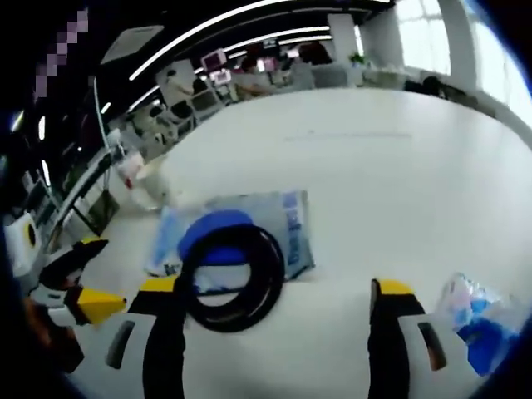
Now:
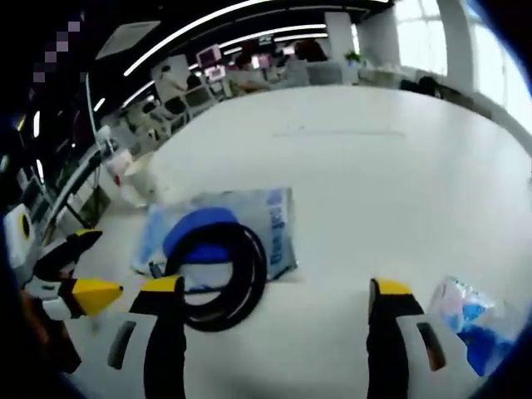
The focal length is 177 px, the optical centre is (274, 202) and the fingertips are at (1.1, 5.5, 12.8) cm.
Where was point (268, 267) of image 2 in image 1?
[285, 267]
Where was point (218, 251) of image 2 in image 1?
[234, 253]
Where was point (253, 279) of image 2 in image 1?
[271, 280]
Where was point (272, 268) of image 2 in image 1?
[289, 268]
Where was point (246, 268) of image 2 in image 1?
[264, 269]
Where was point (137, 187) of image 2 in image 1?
[149, 190]
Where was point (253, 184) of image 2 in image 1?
[265, 187]
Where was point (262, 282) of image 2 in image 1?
[280, 281]
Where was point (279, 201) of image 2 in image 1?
[295, 204]
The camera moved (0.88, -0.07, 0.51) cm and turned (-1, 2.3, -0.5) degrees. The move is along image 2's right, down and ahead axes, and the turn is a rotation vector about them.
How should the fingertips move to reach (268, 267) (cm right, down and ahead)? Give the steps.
Same point in image 1: (285, 267)
Lens distortion: small
Without the rotation = (285, 267) rotated by (1, -2.3, 0.5) degrees = (277, 263)
Disparity in x = 277 - 268 = 9 px, too small to triangulate
Estimated depth: about 14.6 cm
Right of the camera: about -0.5 cm
Down from the camera: about 5.6 cm
From the fingertips = (right, down, depth) - fingertips = (-0.5, 5.6, 14.6) - (1.1, 5.5, 12.8) = (-1.6, 0.1, 1.8) cm
If I closed now, would that point be between the fingertips? no
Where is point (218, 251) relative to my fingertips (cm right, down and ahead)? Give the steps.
Same point in image 1: (234, 253)
Lens distortion: small
Without the rotation = (234, 253) rotated by (1, -2.3, 0.5) degrees = (226, 250)
Disparity in x = 226 - 218 = 8 px, too small to triangulate
Estimated depth: about 16.6 cm
Right of the camera: about -5.6 cm
Down from the camera: about 4.9 cm
From the fingertips = (right, down, depth) - fingertips = (-5.6, 4.9, 16.6) - (1.1, 5.5, 12.8) = (-6.7, -0.6, 3.8) cm
If I closed now, would that point be between the fingertips? no
